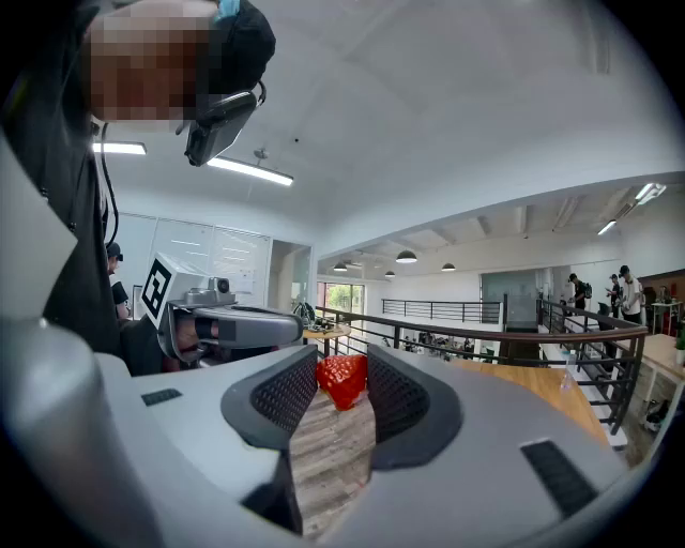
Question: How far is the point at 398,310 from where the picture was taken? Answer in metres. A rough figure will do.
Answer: 7.1 metres

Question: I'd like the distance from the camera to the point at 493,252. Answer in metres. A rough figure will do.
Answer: 4.1 metres

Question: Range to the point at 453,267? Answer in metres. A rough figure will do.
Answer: 4.6 metres

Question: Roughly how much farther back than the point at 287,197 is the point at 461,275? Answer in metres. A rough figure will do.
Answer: 2.3 metres

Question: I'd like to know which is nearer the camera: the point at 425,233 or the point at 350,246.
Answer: The point at 350,246

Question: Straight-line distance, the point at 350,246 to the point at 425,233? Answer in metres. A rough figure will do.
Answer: 3.3 metres

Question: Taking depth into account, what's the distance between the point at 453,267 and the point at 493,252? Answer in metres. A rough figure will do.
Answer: 1.5 metres

